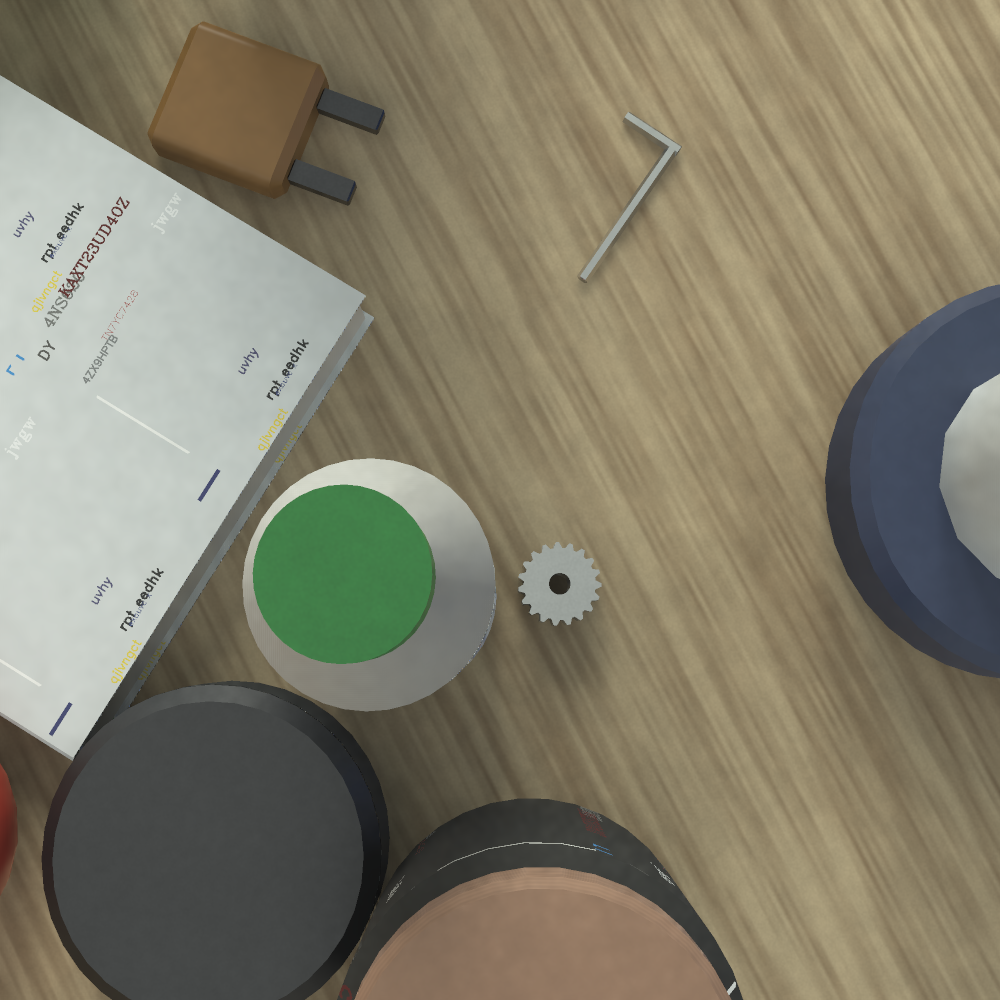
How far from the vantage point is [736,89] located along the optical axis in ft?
1.30

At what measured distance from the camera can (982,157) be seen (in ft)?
1.29

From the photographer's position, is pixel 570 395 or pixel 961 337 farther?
pixel 570 395

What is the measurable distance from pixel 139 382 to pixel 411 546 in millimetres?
158

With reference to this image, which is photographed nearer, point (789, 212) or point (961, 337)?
point (961, 337)

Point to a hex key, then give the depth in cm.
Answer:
(637, 196), 39.0 cm

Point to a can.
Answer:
[215,847]

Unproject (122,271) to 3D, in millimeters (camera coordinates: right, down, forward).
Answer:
(-100, -60, 364)

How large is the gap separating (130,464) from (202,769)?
0.08m

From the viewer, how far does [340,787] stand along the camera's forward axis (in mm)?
342

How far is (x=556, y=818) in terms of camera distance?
13.09 inches

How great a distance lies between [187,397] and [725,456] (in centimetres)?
14.8

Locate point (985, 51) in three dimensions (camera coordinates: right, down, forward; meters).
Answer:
(0.140, -0.129, 0.397)

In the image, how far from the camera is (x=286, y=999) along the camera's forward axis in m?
0.34

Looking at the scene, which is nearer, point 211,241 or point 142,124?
point 211,241

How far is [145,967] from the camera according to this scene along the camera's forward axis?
1.109 ft

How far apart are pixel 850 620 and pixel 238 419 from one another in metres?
0.17

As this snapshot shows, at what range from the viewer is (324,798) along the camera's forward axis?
342 millimetres

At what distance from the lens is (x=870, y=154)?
0.39 meters
